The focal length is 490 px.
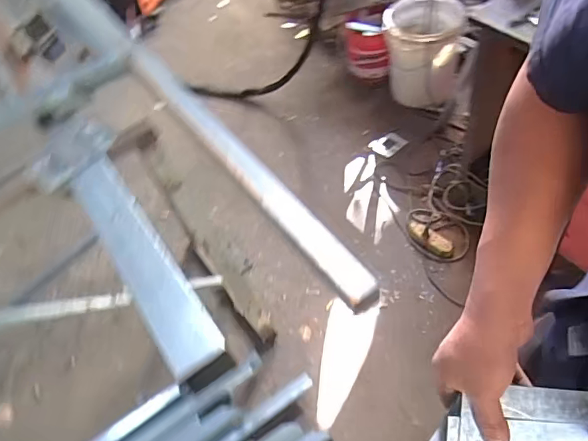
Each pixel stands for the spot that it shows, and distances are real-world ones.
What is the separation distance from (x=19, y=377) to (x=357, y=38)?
1.72m

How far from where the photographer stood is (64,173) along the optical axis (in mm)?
972

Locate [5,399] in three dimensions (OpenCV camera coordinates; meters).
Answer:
(-0.876, 0.546, 1.548)

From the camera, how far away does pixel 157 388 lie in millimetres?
1475

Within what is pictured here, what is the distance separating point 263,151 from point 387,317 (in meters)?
0.87

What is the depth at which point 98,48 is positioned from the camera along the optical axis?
124.5 cm

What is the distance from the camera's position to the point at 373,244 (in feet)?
5.51

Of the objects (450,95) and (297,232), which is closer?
(297,232)

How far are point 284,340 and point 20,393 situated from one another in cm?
81.3

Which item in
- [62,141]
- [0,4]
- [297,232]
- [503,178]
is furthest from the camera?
[0,4]

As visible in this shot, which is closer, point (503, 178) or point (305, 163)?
point (503, 178)

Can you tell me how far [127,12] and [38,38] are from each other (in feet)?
4.63

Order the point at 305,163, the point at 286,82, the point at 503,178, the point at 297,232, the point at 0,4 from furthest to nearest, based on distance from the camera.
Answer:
1. the point at 286,82
2. the point at 305,163
3. the point at 0,4
4. the point at 297,232
5. the point at 503,178

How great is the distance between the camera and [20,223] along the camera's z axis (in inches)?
72.82

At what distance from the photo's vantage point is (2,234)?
1825 mm

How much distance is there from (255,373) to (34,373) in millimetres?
734

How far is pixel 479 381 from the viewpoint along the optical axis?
42.1cm

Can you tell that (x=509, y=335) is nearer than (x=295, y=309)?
Yes

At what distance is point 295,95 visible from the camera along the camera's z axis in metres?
2.19

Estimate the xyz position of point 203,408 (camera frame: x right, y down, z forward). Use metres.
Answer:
(-0.241, 0.504, 1.334)

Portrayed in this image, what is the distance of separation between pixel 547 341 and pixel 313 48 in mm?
1859

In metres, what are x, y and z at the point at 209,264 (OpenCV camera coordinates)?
(-0.280, 0.145, 1.658)

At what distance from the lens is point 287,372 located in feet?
4.82
